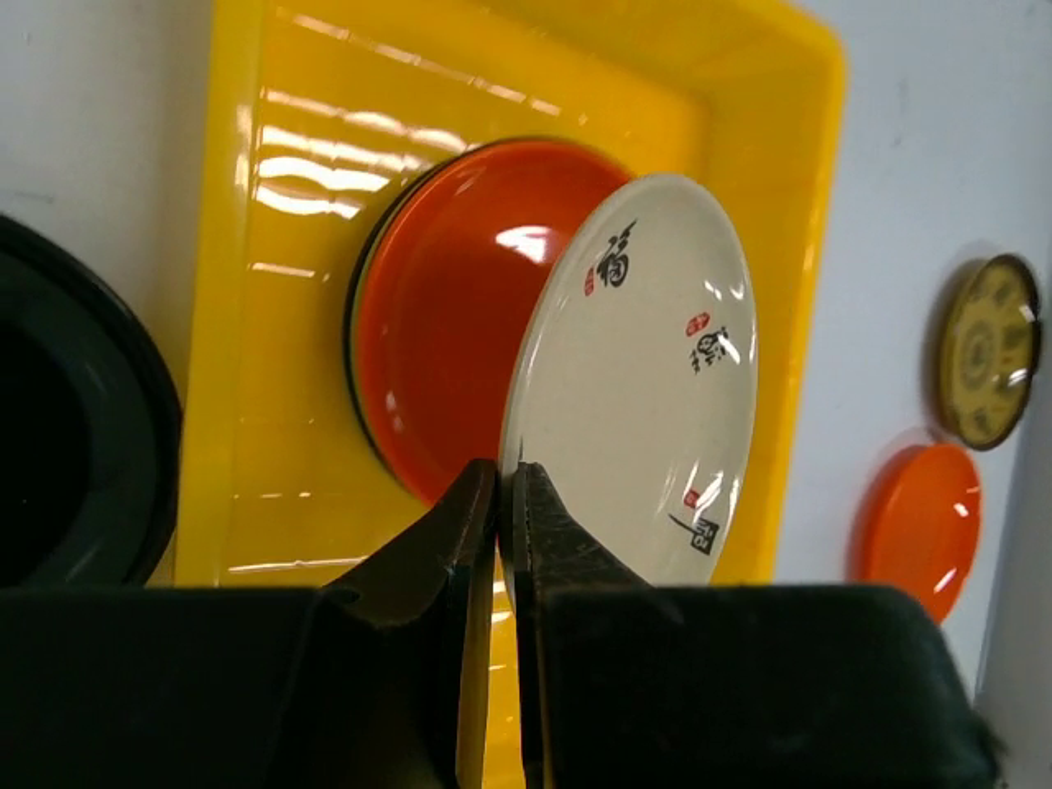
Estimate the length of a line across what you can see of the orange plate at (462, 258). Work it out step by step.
Physical span ≈ 12.1 cm
Edges: (383, 455), (535, 140)
Apparent span = sqrt((535 - 383)^2 + (455 - 140)^2) = 350 px
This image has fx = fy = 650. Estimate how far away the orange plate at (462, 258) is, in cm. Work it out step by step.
Depth = focal length * physical span / apparent span = 650 * 12.1 / 350 = 22.5 cm
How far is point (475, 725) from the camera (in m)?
0.095
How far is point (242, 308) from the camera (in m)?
0.167
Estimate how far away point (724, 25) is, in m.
0.253
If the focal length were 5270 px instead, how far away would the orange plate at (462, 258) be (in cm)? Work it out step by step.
Depth = focal length * physical span / apparent span = 5270 * 12.1 / 350 = 182.2 cm
